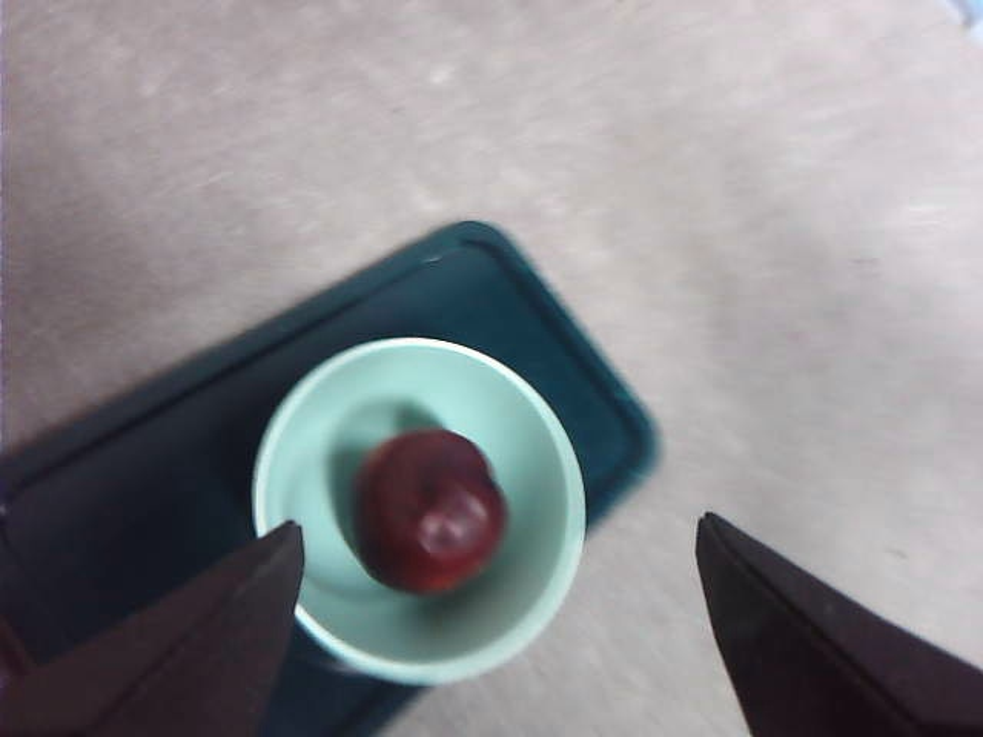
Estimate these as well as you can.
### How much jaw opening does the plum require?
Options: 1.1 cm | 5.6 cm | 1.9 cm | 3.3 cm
5.6 cm

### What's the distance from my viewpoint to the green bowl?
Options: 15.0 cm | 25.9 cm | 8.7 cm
25.9 cm

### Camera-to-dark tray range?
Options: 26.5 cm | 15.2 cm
26.5 cm

